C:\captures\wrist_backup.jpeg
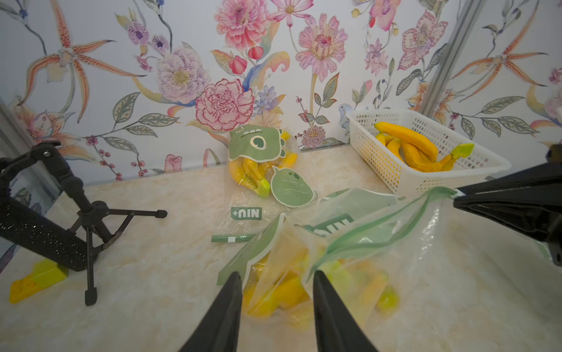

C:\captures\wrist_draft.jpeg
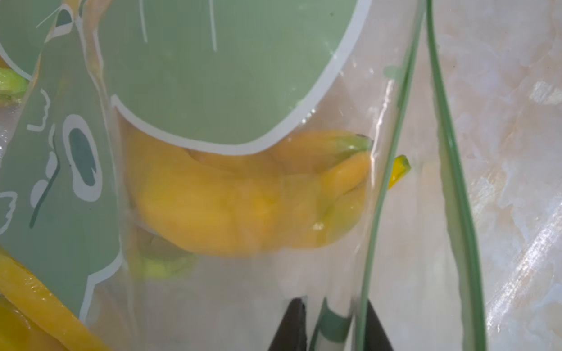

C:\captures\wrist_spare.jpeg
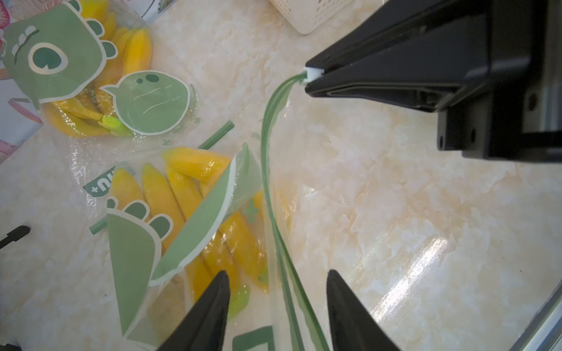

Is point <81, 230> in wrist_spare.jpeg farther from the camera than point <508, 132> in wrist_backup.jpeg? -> No.
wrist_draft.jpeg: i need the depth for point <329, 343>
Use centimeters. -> Approx. 8.3 centimeters.
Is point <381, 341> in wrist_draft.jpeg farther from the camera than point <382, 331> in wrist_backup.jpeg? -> No.
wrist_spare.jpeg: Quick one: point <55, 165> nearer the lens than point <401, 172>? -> No.
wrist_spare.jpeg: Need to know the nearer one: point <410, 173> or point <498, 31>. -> Point <498, 31>.
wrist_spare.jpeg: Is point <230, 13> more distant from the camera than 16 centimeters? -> Yes.
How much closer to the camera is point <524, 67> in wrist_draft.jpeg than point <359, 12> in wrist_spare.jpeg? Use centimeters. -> 13.8 centimeters.
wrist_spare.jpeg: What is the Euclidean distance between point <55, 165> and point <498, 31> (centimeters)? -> Approx. 55.1 centimeters.
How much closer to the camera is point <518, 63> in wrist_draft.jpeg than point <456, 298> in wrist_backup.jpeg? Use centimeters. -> 13.0 centimeters.
